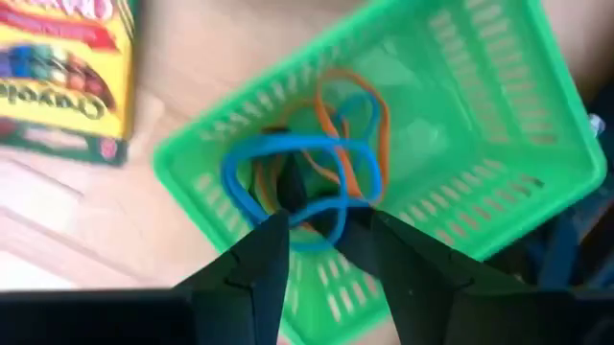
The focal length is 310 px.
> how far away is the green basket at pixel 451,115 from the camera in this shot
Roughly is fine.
Somewhere near 18 centimetres.
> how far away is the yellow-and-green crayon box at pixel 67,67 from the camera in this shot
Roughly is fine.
Somewhere near 14 centimetres.
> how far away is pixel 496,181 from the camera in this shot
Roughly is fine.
Somewhere near 16 centimetres.
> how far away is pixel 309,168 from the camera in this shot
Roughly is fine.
Somewhere near 17 centimetres.
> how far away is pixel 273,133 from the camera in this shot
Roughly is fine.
Somewhere near 16 centimetres.
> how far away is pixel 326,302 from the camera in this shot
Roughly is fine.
Somewhere near 15 centimetres.
